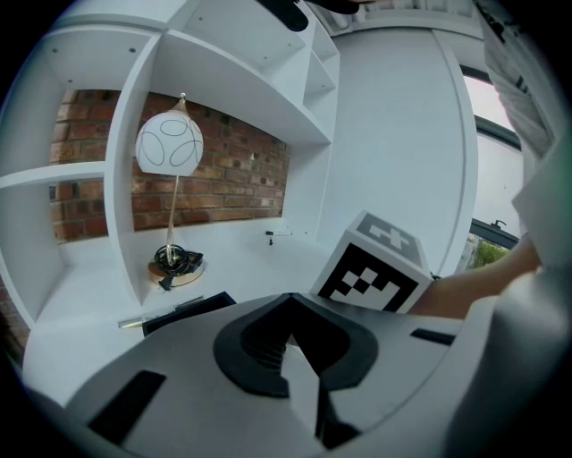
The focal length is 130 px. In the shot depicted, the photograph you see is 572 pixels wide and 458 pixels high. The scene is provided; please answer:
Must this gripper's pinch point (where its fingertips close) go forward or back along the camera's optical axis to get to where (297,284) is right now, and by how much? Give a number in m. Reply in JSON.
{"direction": "forward", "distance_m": 0.232}

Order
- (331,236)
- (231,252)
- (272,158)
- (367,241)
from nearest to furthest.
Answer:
(367,241), (231,252), (331,236), (272,158)

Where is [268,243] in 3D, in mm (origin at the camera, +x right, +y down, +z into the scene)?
(-86, 77, 583)

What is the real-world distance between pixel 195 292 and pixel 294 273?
26.6 cm

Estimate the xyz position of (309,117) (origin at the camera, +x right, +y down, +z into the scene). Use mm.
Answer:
(75, -382, 398)

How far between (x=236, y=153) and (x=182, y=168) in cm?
41.7

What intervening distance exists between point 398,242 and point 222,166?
2.017 feet

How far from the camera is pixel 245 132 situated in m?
0.535

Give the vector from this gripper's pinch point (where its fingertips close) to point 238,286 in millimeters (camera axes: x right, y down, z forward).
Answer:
(-127, 91, 185)

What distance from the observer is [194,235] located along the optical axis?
0.423m

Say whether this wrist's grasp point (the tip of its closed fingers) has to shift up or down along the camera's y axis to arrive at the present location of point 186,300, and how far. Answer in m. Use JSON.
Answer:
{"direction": "down", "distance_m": 0.097}

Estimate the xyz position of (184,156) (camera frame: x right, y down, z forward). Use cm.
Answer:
(-17.3, -11.7, 17.9)

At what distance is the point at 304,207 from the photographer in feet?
2.326

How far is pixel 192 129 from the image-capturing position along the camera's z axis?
0.572ft

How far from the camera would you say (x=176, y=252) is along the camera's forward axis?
28.7cm

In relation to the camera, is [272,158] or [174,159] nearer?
[174,159]

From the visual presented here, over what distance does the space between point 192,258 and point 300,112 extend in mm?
532

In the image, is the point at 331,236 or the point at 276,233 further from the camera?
the point at 276,233

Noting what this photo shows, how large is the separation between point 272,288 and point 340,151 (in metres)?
0.628

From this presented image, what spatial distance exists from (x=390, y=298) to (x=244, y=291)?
0.956 ft

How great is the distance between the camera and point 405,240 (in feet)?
0.284

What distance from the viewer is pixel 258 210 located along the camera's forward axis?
0.737 m

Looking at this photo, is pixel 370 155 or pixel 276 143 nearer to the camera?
pixel 370 155

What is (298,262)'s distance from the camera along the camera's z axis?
46.3 cm

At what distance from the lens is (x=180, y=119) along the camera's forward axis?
15.3 centimetres

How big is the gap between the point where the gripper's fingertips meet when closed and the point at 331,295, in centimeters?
3.2

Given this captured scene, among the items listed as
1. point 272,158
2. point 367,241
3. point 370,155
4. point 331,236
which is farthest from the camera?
point 272,158
